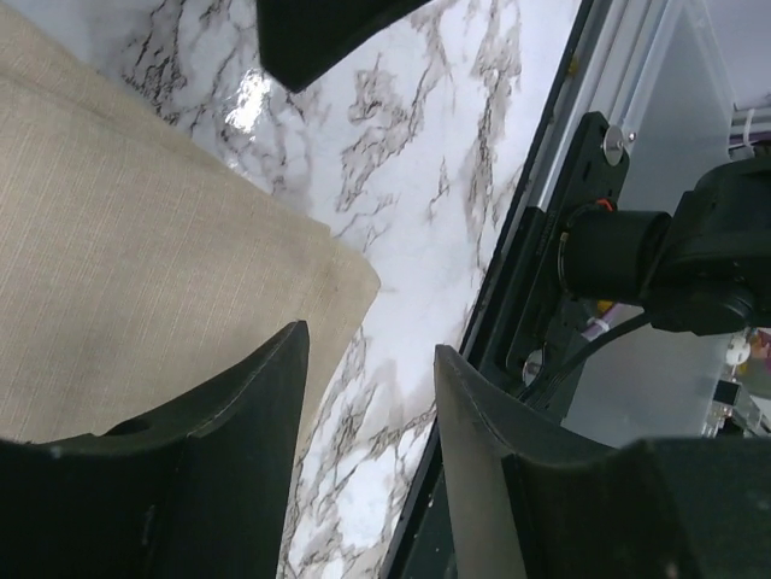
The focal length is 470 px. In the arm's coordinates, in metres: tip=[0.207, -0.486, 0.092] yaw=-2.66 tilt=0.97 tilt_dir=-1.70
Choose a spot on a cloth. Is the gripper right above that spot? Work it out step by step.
Cloth: pixel (153, 268)
Spot straight below the gripper: (268, 322)
Gap right in the picture: about -0.045 m
Gap up in the picture: about 0.026 m
Picture right, in the arm's axes = (cos(yaw), sin(yaw)) = (cos(-2.66), sin(-2.66)) = (-0.886, -0.463)
Picture up, in the arm's axes = (-sin(yaw), cos(yaw)) = (0.463, -0.886)
Move = gap right * picture right + gap up * picture up = -0.045 * (-0.886, -0.463) + 0.026 * (0.463, -0.886) = (0.052, -0.002) m
Goal = tip + move = (0.207, -0.486) + (0.052, -0.002) = (0.259, -0.488) m
Length of the move = sqrt(0.052^2 + (-0.002)^2) = 0.052 m
Lined up (within 0.02 m)? 0.052 >= 0.02, so no
